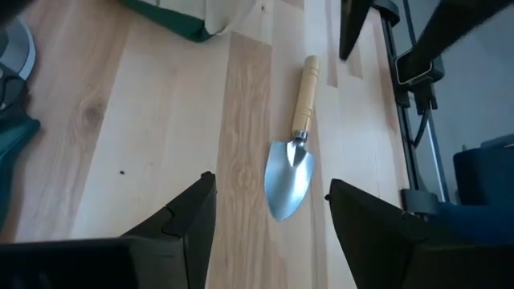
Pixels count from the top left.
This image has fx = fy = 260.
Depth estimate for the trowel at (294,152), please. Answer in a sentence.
The distance between the lens and the trowel at (294,152) is 24.0 cm.
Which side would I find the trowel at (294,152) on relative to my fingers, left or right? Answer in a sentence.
The trowel at (294,152) is positioned to the gripper's right.
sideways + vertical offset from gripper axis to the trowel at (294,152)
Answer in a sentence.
The sideways and vertical offset from the gripper's axis to the trowel at (294,152) is 2.2 cm to the right and 3.2 cm down.
